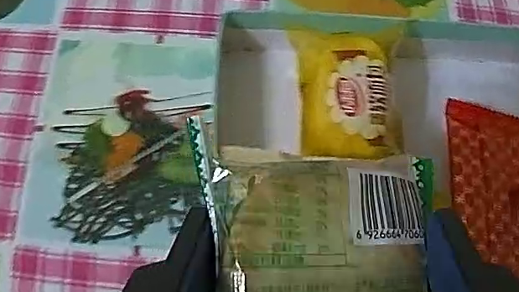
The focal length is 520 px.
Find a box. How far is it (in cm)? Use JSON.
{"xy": [510, 70], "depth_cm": 30.9}
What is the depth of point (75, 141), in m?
0.237
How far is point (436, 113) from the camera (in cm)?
28.2
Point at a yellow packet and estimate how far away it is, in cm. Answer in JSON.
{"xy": [342, 70], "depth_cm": 23.2}
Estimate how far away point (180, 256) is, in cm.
8.8
